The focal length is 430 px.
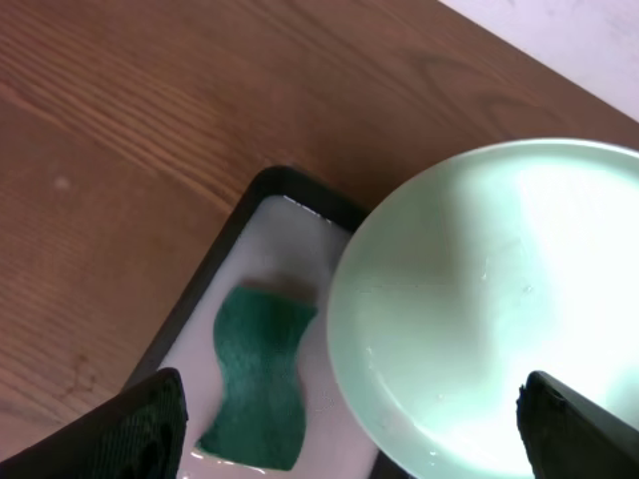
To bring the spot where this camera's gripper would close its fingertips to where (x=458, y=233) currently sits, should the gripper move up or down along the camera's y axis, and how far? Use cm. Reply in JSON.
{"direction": "up", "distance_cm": 3.6}

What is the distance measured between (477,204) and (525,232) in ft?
0.08

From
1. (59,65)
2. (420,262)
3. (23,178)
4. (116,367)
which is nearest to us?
(420,262)

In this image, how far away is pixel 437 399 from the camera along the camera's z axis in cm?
20.5

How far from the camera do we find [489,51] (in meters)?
0.48

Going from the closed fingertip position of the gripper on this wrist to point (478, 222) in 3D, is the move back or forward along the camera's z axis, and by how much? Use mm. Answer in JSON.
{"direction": "forward", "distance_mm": 81}

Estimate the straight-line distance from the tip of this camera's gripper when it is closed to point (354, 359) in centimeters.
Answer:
11.4

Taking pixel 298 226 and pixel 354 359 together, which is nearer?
pixel 354 359

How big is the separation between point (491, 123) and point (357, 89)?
0.489 feet

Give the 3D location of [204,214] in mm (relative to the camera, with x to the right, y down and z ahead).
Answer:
(-92, -20, 357)

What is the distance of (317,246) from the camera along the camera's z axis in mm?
362

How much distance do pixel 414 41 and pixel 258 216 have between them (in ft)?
0.88

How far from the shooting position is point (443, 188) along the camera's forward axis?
0.561ft

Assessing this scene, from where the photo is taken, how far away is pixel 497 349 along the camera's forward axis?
0.639 feet

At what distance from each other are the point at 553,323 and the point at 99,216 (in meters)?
0.32

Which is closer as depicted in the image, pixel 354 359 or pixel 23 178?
pixel 354 359

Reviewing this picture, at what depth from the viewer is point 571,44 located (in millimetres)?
452

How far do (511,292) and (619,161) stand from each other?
68 mm

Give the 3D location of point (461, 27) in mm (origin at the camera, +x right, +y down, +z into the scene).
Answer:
(162, -243, 481)

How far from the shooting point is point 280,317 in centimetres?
31.1

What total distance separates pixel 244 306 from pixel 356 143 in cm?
19.0

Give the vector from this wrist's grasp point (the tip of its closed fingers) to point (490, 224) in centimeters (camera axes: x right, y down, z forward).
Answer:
(6.5, -4.0, 8.0)

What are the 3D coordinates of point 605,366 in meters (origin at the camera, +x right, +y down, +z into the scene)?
(0.127, 0.057, 0.182)

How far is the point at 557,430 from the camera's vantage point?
0.08 meters

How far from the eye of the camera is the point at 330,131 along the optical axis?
40.5cm

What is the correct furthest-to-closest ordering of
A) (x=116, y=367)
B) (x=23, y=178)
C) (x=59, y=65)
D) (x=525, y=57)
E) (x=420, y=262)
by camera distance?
(x=525, y=57) → (x=59, y=65) → (x=23, y=178) → (x=116, y=367) → (x=420, y=262)

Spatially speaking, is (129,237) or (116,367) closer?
(116,367)
